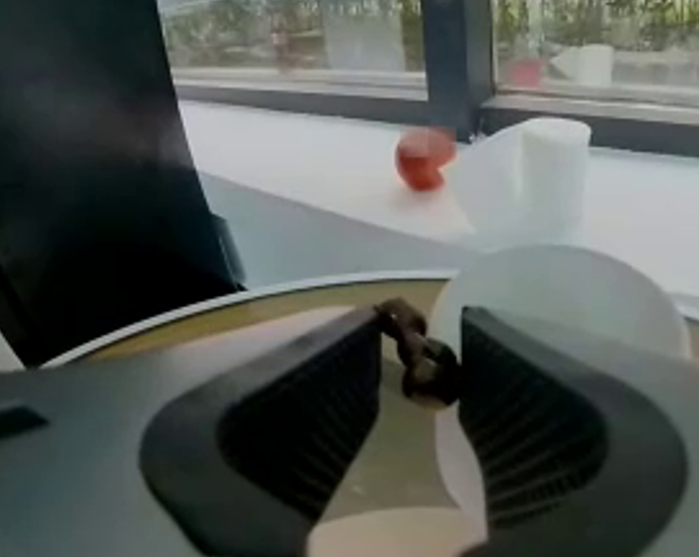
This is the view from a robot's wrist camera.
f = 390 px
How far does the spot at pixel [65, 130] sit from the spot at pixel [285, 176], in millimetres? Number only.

341

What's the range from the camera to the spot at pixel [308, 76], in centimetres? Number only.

96.5

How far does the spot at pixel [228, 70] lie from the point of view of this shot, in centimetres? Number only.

119.4

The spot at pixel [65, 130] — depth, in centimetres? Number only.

50.7

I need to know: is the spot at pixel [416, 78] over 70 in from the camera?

No.

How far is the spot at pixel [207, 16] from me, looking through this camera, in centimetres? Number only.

115.8

